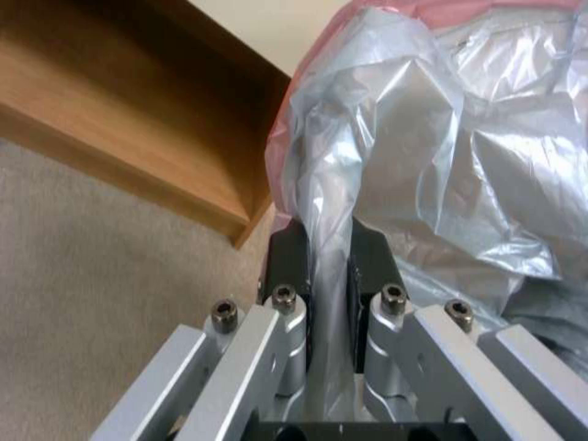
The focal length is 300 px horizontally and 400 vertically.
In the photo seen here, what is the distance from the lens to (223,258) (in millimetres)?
515

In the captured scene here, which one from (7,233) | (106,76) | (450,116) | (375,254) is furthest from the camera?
(106,76)

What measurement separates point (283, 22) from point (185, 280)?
12.47 inches

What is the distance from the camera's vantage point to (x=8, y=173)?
38.8cm

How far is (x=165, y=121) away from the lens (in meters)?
0.48

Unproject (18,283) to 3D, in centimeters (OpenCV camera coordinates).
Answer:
(-32.7, 5.3, 35.0)

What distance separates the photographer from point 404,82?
0.14m

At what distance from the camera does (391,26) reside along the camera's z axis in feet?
0.43

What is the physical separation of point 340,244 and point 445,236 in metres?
0.10

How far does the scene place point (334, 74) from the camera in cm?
12.6

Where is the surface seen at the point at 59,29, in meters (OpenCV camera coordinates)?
(-0.345, -0.214, 0.432)

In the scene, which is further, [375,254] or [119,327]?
[119,327]

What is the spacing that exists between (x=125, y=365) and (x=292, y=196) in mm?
351

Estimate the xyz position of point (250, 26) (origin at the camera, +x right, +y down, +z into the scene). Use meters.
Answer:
(-0.043, -0.146, 0.294)

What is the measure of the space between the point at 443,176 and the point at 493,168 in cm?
3.2

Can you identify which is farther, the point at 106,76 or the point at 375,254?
the point at 106,76

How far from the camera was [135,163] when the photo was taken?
1.374 ft

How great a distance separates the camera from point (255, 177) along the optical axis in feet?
1.76

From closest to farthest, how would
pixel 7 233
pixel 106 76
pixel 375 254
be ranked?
pixel 375 254
pixel 7 233
pixel 106 76

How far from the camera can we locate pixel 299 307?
99mm

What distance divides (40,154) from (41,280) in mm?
144

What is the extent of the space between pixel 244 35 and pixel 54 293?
32.9cm

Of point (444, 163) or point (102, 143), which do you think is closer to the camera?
point (444, 163)
